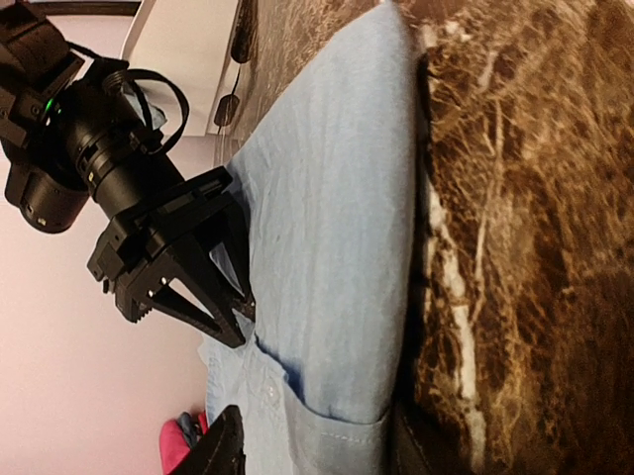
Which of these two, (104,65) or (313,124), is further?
(104,65)

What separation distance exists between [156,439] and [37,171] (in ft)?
2.233

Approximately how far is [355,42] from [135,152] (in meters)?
0.148

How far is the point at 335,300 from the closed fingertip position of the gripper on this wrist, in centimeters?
3.7

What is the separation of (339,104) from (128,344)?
2.277 ft

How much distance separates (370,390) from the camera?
85mm

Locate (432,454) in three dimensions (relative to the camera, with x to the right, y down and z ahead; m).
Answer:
(0.029, 0.051, 0.065)

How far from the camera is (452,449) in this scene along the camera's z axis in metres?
0.071

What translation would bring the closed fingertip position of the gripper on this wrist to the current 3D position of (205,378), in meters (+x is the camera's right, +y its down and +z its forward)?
(-0.225, 0.249, 0.580)

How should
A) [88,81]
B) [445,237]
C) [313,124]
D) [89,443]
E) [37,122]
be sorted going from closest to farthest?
[445,237], [313,124], [37,122], [88,81], [89,443]

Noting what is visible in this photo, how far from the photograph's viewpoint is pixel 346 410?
0.290 ft

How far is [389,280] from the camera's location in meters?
0.085

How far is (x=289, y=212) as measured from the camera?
0.151 metres

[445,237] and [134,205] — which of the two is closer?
[445,237]

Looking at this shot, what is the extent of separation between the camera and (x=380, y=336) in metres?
0.085

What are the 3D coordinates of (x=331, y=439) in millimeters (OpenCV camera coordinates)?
(7, 60, 89)

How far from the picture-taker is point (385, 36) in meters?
0.084

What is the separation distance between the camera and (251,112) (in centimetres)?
33.1

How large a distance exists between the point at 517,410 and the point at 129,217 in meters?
0.174

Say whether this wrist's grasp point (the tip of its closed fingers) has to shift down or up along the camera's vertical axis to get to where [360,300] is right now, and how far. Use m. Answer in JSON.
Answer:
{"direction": "up", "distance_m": 0.038}

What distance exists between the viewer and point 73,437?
54.6cm

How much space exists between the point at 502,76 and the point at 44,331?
0.802 meters

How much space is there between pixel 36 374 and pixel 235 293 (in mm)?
670

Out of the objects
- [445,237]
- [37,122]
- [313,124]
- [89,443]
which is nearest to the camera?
[445,237]

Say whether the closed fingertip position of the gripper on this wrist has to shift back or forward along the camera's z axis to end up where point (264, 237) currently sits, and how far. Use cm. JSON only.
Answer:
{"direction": "forward", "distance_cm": 9.4}

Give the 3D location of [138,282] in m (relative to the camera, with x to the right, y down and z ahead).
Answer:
(-0.100, 0.026, 0.182)

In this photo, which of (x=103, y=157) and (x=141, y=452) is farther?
(x=141, y=452)
